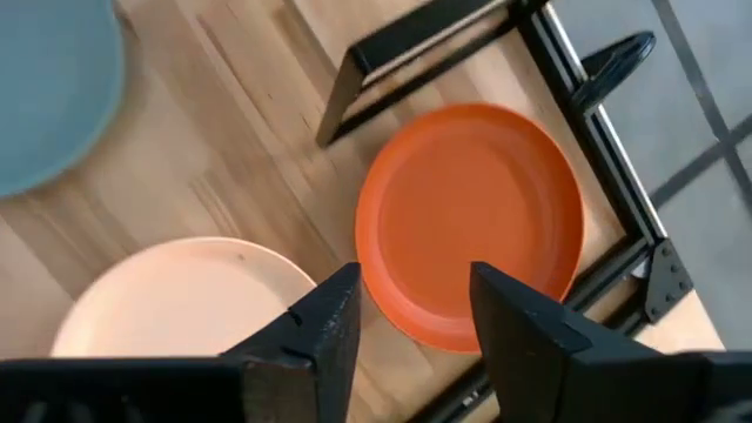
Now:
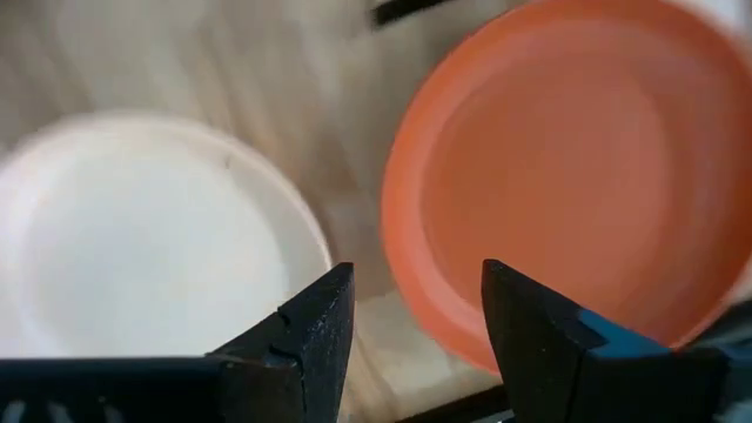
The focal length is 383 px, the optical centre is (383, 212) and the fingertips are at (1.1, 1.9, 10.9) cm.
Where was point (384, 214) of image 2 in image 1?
[361, 262]
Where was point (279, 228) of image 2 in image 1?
[286, 296]
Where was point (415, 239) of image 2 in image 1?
[385, 278]
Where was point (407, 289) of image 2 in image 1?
[390, 313]
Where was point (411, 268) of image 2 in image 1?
[389, 299]
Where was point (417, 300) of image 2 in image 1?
[400, 320]
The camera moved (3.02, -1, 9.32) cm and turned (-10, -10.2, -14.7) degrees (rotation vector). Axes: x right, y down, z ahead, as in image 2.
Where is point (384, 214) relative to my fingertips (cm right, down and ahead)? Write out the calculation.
Same point in image 1: (361, 262)
Lens distortion: small
Corrected for the turn = (361, 262) rotated by (10, 10.2, 14.7) degrees = (425, 197)
Parallax in x = 425 − 384 = 41 px
Pixels from centre = 425 − 383 = 42 px
Depth = (focal length × move right − pixels from centre × move ahead) ÷ parallax = (383 × 3.02 − 42 × 9.32) ÷ 41 = (1156.66 − 391.44) ÷ 41 = 765.22 ÷ 41 = 18.7 cm
Right of the camera = (x − centre x) × depth ÷ focal length = (384 − 383) × 18.7 ÷ 383 = 0.0 cm
Down from the camera = (y − centre y) × depth ÷ focal length = (214 − 212) × 18.7 ÷ 383 = 0.1 cm
Offset = (right, down, depth) − fingertips = (0.0, 0.1, 18.7) − (1.1, 1.9, 10.9) = (-1.1, -1.8, 7.8) cm
Is that point where the fingertips would close? no
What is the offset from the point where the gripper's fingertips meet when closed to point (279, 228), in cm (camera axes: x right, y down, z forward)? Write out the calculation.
Same point in image 1: (286, 296)
Lens distortion: small
Corrected for the turn = (286, 296) rotated by (10, 10.2, 14.7) degrees = (348, 209)
Parallax in x = 348 − 279 = 69 px
Pixels from centre = 348 − 383 = -35 px
Depth = (focal length × move right − pixels from centre × move ahead) ÷ parallax = (383 × 3.02 − (-35) × 9.32) ÷ 69 = (1156.66 − (-326.2)) ÷ 69 = 1482.86 ÷ 69 = 21.5 cm
Right of the camera = (x − centre x) × depth ÷ focal length = (279 − 383) × 21.5 ÷ 383 = -5.8 cm
Down from the camera = (y − centre y) × depth ÷ focal length = (228 − 212) × 21.5 ÷ 383 = 0.9 cm
Offset = (right, down, depth) − fingertips = (-5.8, 0.9, 21.5) − (1.1, 1.9, 10.9) = (-6.9, -1.0, 10.6) cm
Is that point where the fingertips would close? no
